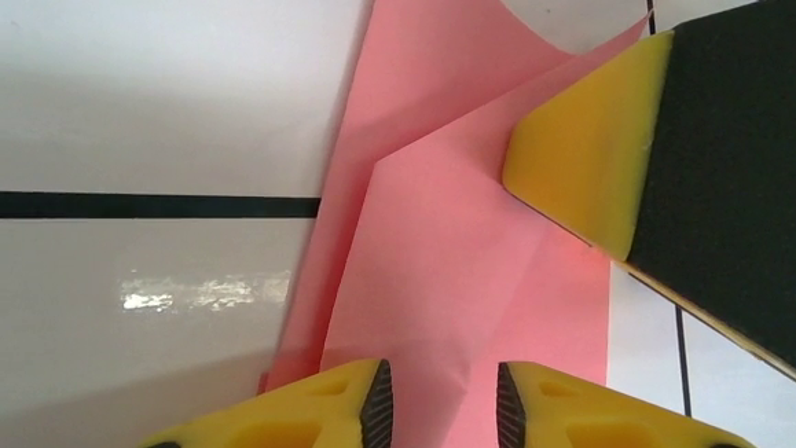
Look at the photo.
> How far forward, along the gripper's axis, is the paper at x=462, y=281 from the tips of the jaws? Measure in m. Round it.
0.03 m
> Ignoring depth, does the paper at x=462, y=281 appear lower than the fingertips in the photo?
no
